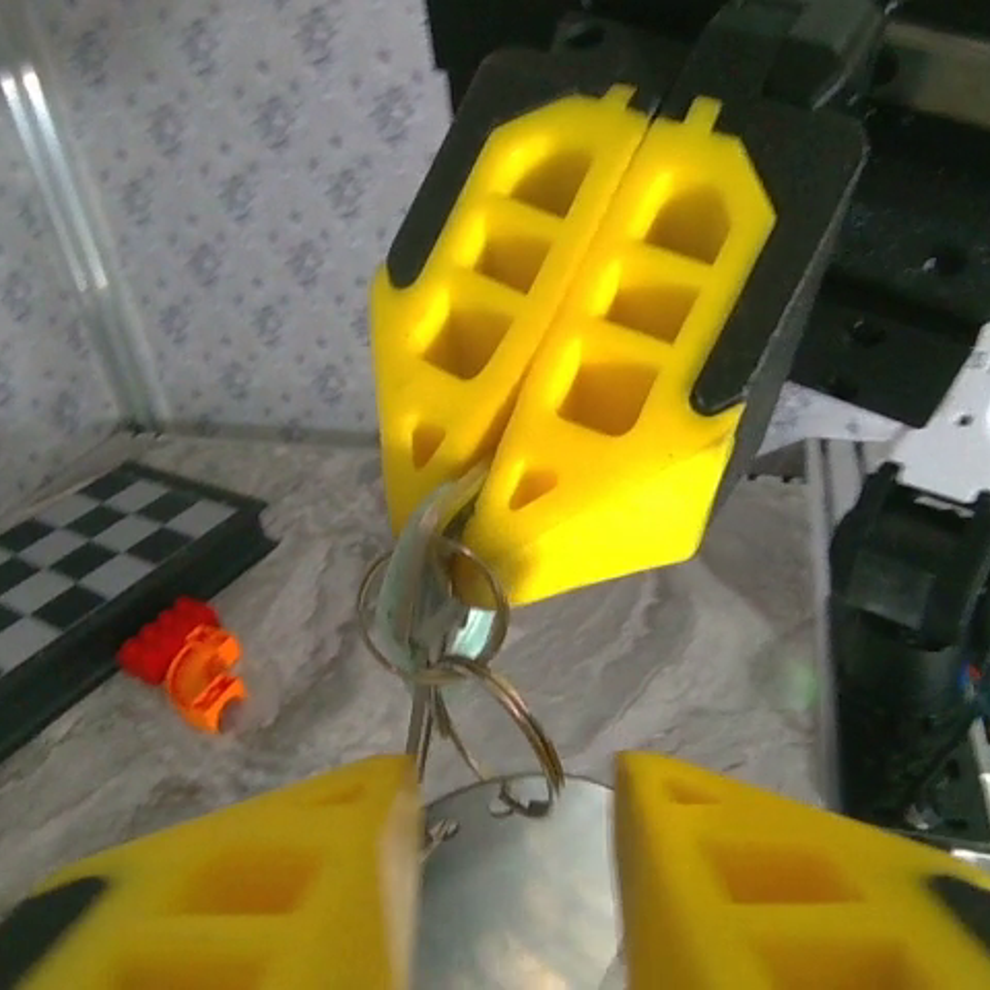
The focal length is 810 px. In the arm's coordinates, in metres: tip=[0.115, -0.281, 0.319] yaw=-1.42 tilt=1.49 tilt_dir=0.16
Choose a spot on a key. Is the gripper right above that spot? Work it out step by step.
Key: at (430, 568)
Spot straight below the gripper: below the image
Offset right in the image: about -0.007 m
Offset up in the image: about 0.012 m
Image right, in the arm's axes = (cos(yaw), sin(yaw)) = (cos(-1.42), sin(-1.42)) = (0.150, -0.989)
Image up, in the arm's axes = (-sin(yaw), cos(yaw)) = (0.989, 0.150)
Move = offset right * image right + offset up * image up = -0.007 * (0.150, -0.989) + 0.012 * (0.989, 0.150) = (0.011, 0.009) m
Goal = tip + move = (0.115, -0.281) + (0.011, 0.009) = (0.126, -0.272) m
Distance to move = sqrt(0.011^2 + 0.009^2) = 0.014 m
Lined up (within 0.02 m)? 0.014 < 0.02, so yes
